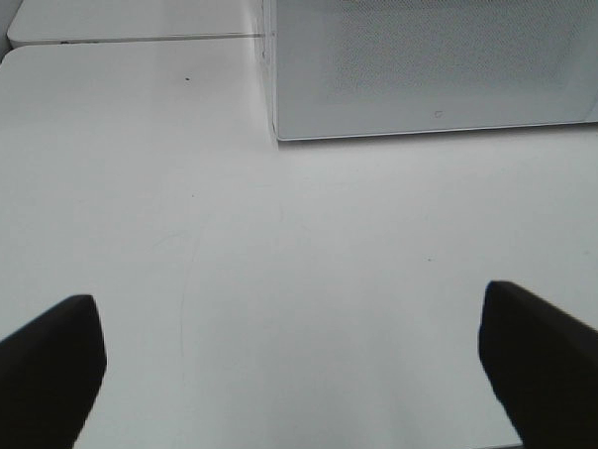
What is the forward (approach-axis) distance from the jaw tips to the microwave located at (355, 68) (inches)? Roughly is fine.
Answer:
Something like 15 in.
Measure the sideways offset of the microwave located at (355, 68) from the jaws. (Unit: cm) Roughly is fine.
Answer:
About 6 cm to the right, I think.
